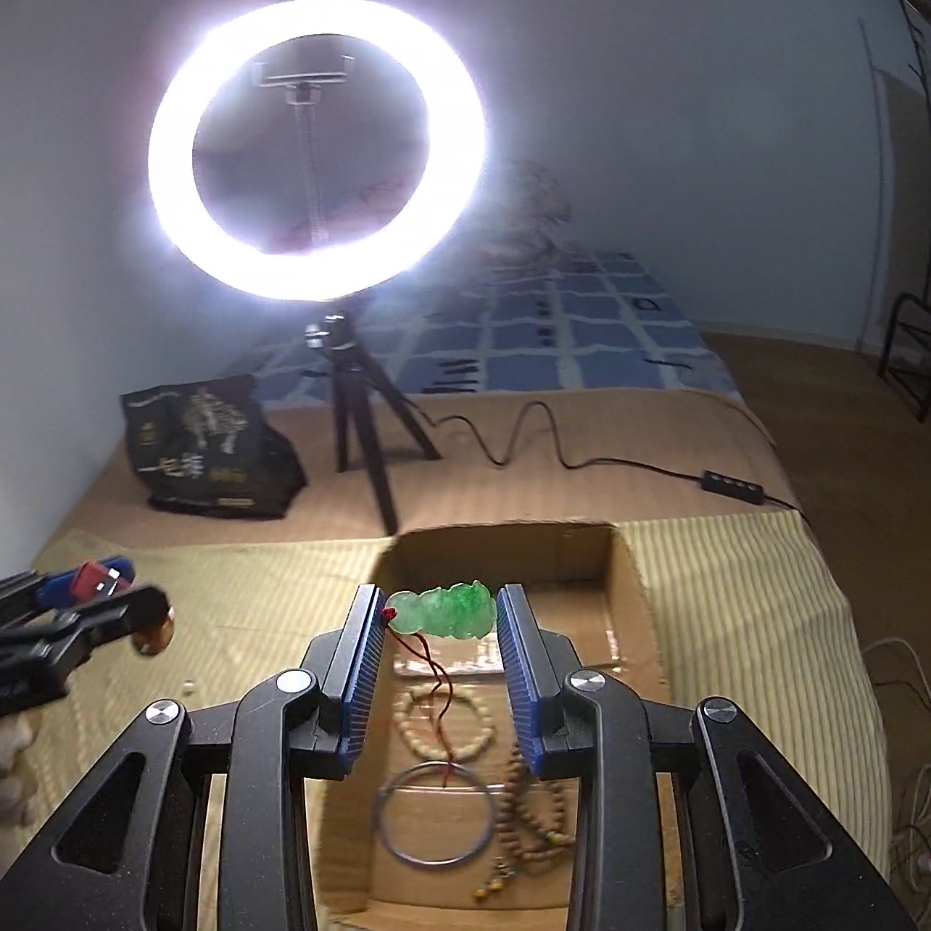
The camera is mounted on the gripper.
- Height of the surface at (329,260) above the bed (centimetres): 23.9
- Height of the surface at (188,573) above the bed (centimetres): 0.0
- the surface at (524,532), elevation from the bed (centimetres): 5.6
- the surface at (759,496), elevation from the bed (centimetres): 0.0
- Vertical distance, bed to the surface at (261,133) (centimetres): 35.8
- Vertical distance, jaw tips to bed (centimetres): 17.4
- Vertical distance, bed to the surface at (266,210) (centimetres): 29.4
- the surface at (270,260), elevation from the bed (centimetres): 25.2
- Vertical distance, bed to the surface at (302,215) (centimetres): 28.1
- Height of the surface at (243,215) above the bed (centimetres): 29.6
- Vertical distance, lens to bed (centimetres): 28.1
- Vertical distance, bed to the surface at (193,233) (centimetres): 29.7
